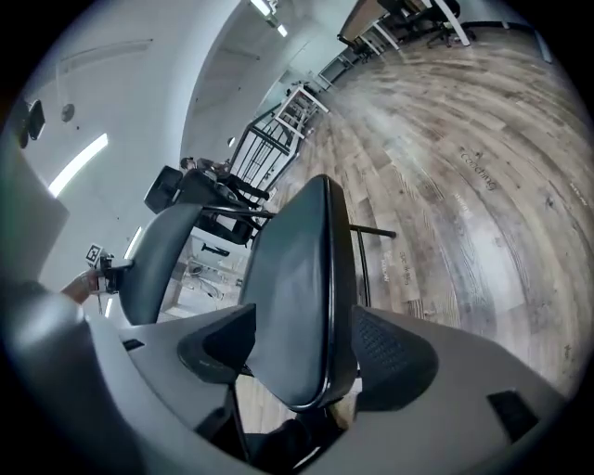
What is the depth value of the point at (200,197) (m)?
approx. 0.942 metres
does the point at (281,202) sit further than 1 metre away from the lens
yes
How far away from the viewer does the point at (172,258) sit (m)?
approx. 0.345 metres
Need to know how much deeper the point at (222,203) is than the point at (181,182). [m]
approx. 0.329 metres
